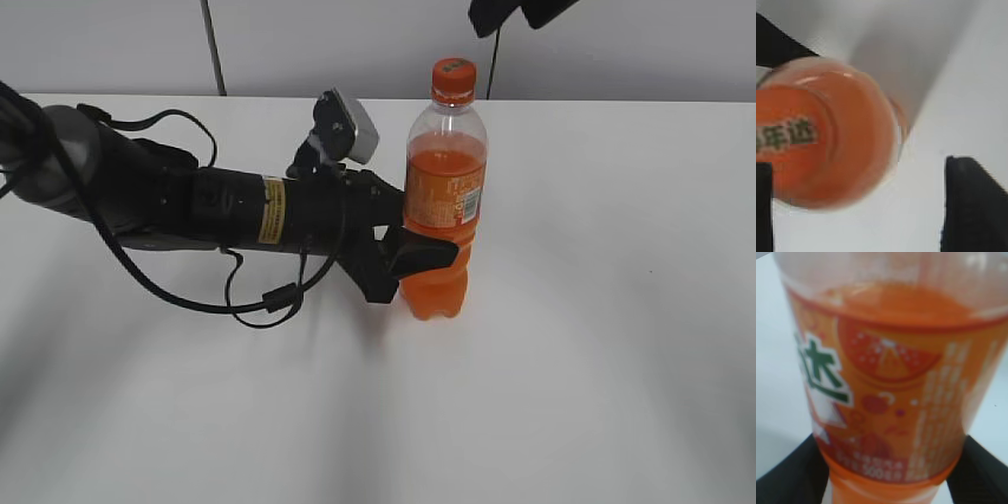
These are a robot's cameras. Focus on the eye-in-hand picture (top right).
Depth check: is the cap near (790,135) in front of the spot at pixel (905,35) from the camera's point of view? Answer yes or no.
Yes
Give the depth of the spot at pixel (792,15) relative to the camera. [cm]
I'd say 39.7 cm.
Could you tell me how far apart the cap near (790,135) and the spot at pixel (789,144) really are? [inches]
About 0.1 in apart.
